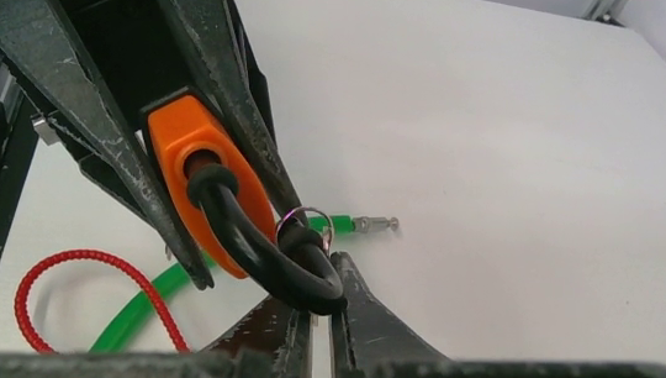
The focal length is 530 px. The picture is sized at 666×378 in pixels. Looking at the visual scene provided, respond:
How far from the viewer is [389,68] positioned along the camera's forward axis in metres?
0.516

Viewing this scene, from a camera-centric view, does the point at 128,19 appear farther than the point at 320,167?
No

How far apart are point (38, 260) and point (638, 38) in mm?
774

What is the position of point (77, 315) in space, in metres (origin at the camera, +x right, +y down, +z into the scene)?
(-0.134, 0.066, 0.273)

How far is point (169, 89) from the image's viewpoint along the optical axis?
0.601 feet

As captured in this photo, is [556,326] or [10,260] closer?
[10,260]

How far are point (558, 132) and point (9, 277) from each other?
469 millimetres

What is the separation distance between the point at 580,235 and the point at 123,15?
377mm

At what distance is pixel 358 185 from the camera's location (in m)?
0.395

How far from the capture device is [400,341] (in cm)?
8.4

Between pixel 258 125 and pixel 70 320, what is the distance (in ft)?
0.622

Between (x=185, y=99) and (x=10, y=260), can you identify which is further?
(x=10, y=260)

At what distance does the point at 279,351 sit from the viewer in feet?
0.261

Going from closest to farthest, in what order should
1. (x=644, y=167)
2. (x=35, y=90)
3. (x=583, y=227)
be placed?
1. (x=35, y=90)
2. (x=583, y=227)
3. (x=644, y=167)

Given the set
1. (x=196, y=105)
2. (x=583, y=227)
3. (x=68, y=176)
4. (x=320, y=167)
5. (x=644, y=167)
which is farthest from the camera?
(x=644, y=167)

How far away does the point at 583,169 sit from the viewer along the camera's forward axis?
1.590 feet

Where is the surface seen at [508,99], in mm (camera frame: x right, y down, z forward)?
(175, -89, 534)

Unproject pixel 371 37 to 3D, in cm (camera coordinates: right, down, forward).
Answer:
(3.9, -15.5, 54.9)

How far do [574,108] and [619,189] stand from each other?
0.116 metres

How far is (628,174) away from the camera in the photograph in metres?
0.499

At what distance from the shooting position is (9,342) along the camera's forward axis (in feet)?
0.837

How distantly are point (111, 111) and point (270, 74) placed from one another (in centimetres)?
33.2

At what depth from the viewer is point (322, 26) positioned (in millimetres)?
537
